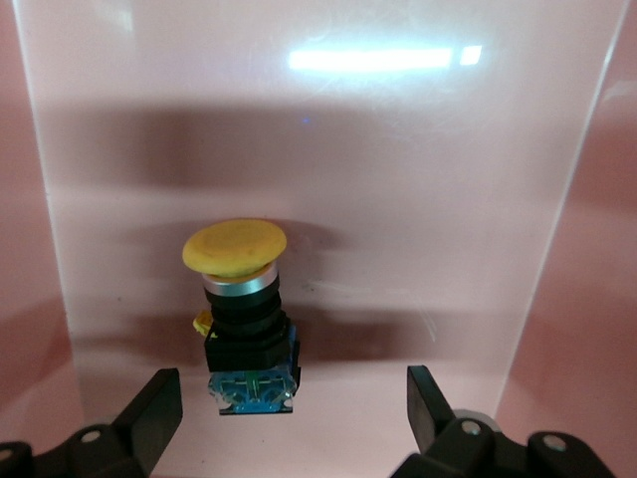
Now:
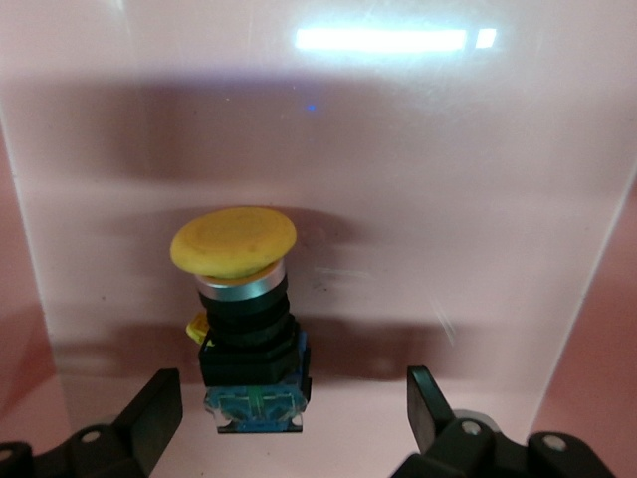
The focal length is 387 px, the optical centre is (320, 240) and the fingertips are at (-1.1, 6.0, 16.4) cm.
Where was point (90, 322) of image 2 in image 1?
[106, 317]
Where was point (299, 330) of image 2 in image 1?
[289, 323]
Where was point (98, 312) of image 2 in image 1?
[114, 308]
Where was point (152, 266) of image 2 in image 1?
[163, 269]
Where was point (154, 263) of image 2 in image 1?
[165, 266]
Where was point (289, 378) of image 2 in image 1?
[281, 364]
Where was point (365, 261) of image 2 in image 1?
[347, 264]
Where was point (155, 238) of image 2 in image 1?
[166, 246]
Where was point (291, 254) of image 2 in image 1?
[282, 257]
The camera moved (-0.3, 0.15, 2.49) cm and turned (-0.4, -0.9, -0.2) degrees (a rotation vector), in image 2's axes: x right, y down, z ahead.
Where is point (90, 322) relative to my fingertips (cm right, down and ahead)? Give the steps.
In image 1: (106, 317)
Lens distortion: small
Corrected for the turn = (106, 317) rotated by (0.4, 0.9, 0.2) degrees = (114, 313)
Disparity in x = 114 − 90 = 24 px
Pixels from centre = 114 − 320 = -206 px
Depth = (focal length × move right − pixels from centre × move ahead) ÷ disparity = (387 × (-0.3) − (-206) × 2.49) ÷ 24 = (-116.1 − (-512.94)) ÷ 24 = 396.84 ÷ 24 = 16.5 cm
Right of the camera ≈ -10.0 cm
Down from the camera ≈ 3.5 cm
From the fingertips = (right, down, depth) − fingertips = (-10.0, 3.5, 16.5) − (-1.1, 6.0, 16.4) = (-8.9, -2.5, 0.1) cm
Between the fingers? no
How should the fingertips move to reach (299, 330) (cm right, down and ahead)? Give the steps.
In image 1: (289, 323)
Lens distortion: small
Corrected for the turn = (289, 323) rotated by (0.4, 0.9, 0.2) degrees = (295, 320)
Disparity in y = 320 − 330 = -10 px
Pixels from centre = 320 − 240 = 80 px
Depth = (focal length × move down − pixels from centre × move ahead) ÷ disparity = (387 × 0.15 − 80 × 2.49) ÷ (-10) = (58.05 − 199.2) ÷ (-10) = -141.15 ÷ (-10) = 14.1 cm
Right of the camera = (x − centre x) × depth ÷ focal length = (299 − 320) × 14.1 ÷ 387 = -0.8 cm
Down from the camera = (y − centre y) × depth ÷ focal length = (330 − 240) × 14.1 ÷ 387 = 3.3 cm
From the fingertips = (right, down, depth) − fingertips = (-0.8, 3.3, 14.1) − (-1.1, 6.0, 16.4) = (0.3, -2.7, -2.3) cm
Between the fingers? no
